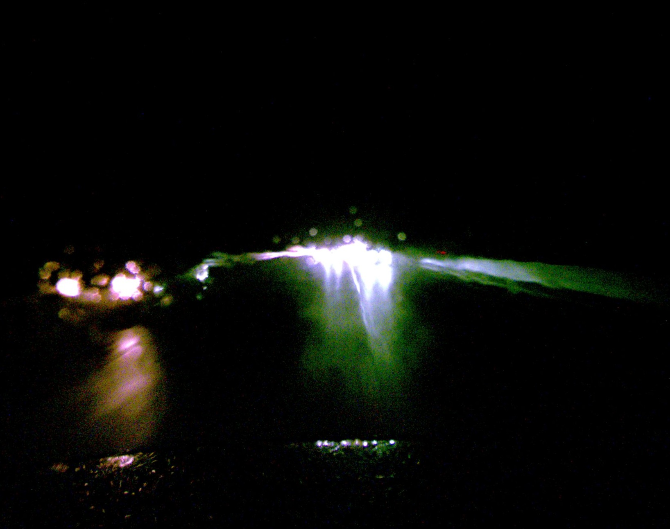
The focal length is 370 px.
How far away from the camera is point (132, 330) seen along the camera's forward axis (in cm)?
829

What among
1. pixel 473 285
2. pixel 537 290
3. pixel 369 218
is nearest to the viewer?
pixel 369 218

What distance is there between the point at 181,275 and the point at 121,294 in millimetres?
2316

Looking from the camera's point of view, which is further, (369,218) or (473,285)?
(473,285)

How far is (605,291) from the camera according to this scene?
8049 millimetres

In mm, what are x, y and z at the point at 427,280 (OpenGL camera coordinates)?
(4149, -715, -16736)

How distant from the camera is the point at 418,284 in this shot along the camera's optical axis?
49.8ft

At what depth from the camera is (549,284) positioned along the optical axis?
1020 cm

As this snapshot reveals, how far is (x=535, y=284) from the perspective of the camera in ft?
36.1

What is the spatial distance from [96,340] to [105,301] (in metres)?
0.98

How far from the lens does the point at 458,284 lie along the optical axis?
576 inches

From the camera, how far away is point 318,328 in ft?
25.0

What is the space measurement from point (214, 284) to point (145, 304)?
29.9ft

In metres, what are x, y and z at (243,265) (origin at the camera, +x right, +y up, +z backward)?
(-9.00, -0.07, -36.81)

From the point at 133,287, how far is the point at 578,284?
10510mm

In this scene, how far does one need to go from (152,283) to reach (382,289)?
24.9ft

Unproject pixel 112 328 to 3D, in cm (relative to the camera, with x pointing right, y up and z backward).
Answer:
(-493, -142, -832)

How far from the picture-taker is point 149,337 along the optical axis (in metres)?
7.44

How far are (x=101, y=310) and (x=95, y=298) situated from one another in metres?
0.30

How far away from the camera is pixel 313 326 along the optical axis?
313 inches

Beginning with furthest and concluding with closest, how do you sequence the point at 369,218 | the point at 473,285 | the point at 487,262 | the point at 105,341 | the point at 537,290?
1. the point at 487,262
2. the point at 473,285
3. the point at 537,290
4. the point at 105,341
5. the point at 369,218

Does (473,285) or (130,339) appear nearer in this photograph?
(130,339)

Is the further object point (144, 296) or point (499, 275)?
point (499, 275)
